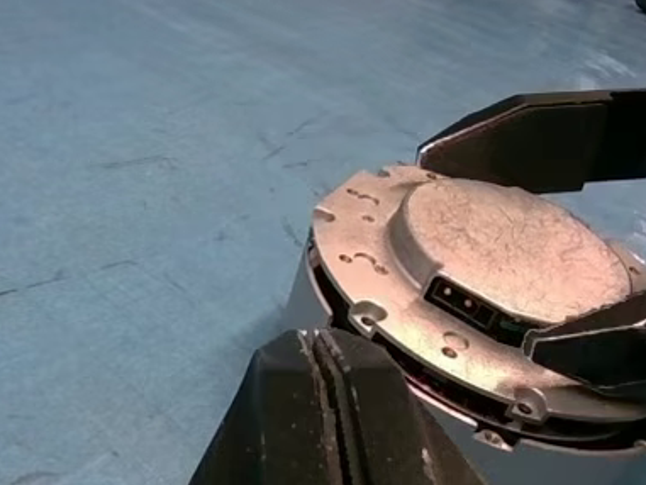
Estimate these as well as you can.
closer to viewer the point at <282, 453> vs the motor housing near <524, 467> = point at <282, 453>
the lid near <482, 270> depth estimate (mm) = 146
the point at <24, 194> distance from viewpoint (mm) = 207
